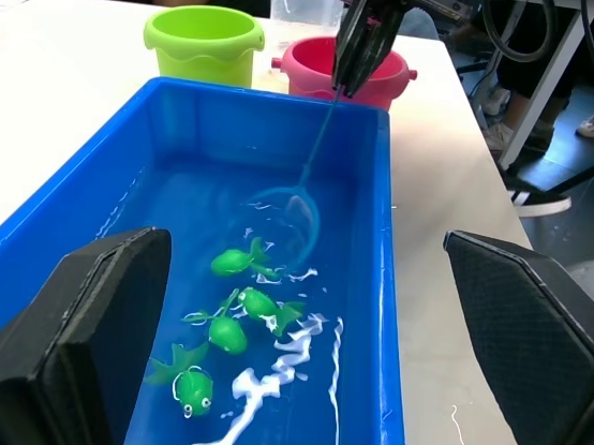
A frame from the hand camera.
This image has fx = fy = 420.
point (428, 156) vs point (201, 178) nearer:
Point (201, 178)
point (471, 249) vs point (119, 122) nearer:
Point (471, 249)
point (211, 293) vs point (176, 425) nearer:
Point (176, 425)
